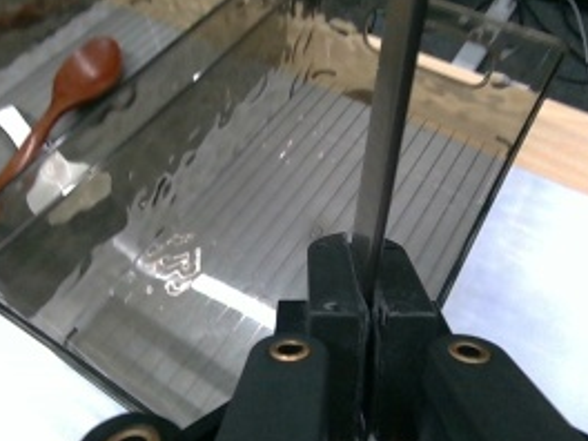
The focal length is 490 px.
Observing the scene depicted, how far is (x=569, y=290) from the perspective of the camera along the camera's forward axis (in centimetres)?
25.3

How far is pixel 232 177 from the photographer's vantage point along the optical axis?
11.89 inches

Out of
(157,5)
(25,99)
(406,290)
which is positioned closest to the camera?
(406,290)

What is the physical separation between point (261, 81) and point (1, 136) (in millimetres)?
180

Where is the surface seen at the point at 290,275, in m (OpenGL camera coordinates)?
(-0.002, -0.030, -0.264)

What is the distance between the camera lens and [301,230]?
0.280m

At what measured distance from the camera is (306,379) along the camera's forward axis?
0.062 m

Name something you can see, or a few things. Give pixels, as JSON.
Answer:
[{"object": "utensil", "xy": [393, 103]}]

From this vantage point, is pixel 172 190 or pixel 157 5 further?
pixel 157 5

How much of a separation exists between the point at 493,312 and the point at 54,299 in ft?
0.708

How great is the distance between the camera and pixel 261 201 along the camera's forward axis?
0.957ft

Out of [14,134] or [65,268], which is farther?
[14,134]

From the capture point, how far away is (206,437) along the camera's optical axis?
2.49 inches

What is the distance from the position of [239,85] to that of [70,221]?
12.2 cm

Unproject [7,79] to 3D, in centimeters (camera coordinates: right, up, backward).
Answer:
(-20.3, 10.0, -34.8)

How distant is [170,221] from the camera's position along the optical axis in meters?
0.282

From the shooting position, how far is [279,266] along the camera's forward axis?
26.7cm

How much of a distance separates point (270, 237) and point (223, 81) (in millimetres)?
89
